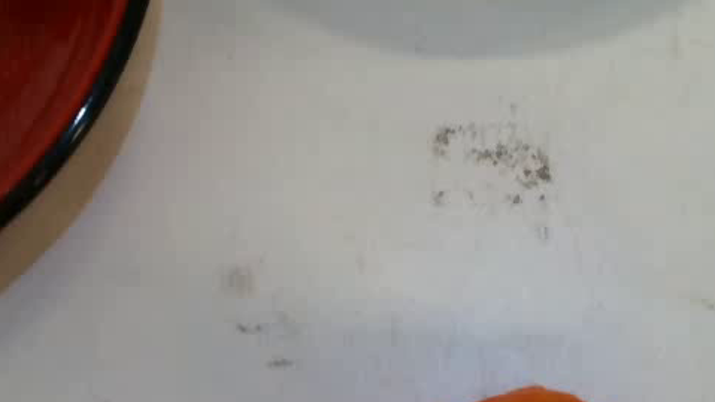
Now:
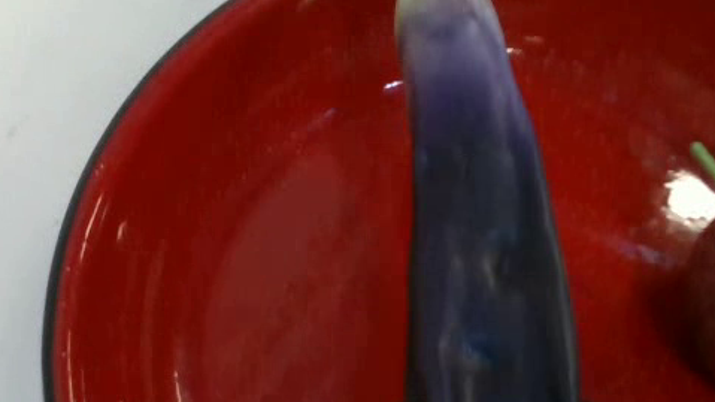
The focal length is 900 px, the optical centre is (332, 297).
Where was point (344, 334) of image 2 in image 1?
out of view
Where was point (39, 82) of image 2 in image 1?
out of view
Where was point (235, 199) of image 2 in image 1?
out of view
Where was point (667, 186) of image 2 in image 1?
out of view
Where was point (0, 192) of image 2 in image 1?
out of view
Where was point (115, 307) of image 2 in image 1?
out of view
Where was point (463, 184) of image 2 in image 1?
out of view
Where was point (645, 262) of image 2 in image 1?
out of view
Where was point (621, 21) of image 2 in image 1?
out of view
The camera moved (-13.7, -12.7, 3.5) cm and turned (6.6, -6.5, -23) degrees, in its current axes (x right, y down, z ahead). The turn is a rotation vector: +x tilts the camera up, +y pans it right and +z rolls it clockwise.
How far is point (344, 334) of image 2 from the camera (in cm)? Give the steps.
Same point in image 1: out of view, so can't triangulate
Depth by eye: about 26.3 cm
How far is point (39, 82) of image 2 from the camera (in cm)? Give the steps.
Same point in image 1: out of view, so can't triangulate
Depth by eye: about 29.8 cm
